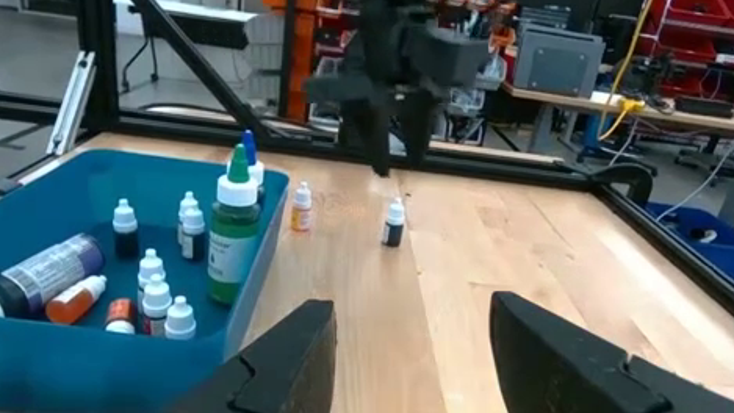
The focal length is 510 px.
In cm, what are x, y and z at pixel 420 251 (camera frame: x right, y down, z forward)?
(5.3, 4.4, 50.3)

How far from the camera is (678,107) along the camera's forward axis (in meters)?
2.412

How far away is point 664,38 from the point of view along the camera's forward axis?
11.759 feet

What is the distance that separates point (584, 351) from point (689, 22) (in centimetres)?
426.9

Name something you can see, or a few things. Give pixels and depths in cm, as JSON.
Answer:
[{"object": "dark-bodied bottle", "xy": [395, 222], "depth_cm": 49.4}]

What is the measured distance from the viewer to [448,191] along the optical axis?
0.677m

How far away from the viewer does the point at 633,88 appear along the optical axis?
2.628m

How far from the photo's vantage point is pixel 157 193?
1.469 ft

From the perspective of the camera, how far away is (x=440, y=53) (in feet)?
1.368

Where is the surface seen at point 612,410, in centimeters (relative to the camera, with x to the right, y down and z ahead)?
(3.1, 2.6, 6.3)

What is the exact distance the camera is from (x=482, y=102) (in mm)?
2324

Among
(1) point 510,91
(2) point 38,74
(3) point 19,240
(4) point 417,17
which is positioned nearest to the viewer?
(3) point 19,240

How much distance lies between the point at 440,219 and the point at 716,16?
12.983ft

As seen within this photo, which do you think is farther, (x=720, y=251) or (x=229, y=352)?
(x=720, y=251)

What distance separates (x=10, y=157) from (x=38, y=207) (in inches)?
116.34

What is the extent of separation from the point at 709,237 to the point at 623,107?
2.841ft

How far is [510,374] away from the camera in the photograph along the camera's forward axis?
0.093 m

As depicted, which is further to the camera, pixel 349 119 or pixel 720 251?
pixel 720 251
